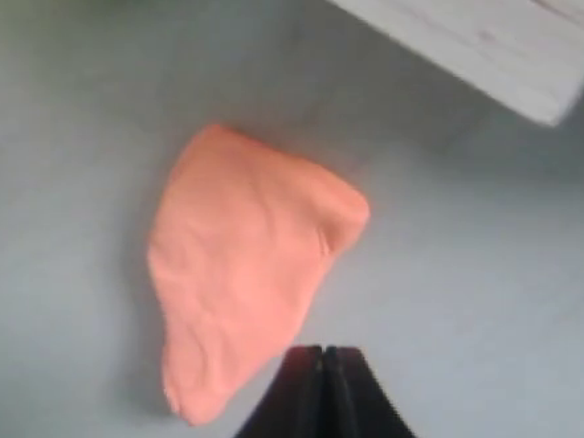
What's the 3D distance the spot at column 327, row 371 to the spot at column 568, row 74?
Answer:
2.3 inches.
What's the 3D distance the spot at column 113, row 123 to the spot at column 176, row 196?
Answer:
1.1 inches.
What's the 3D distance the spot at column 4, row 273 to the spot at column 3, row 350?
Answer:
1.0 inches.
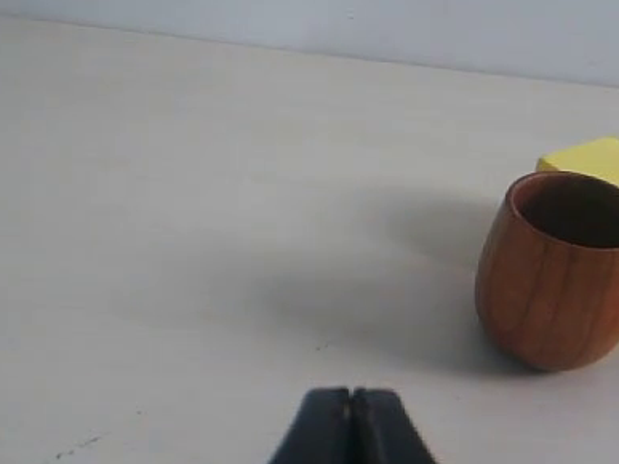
What's the 3D distance the spot at column 506, row 412 to the spot at column 360, row 356?
Answer:
2.8 inches.
What's the 3D distance the spot at column 387, row 352 to the spot at column 154, row 370?
Answer:
4.3 inches.
What's the 3D distance the spot at column 205, row 98 to the spot at column 82, row 114?
Answer:
3.4 inches.
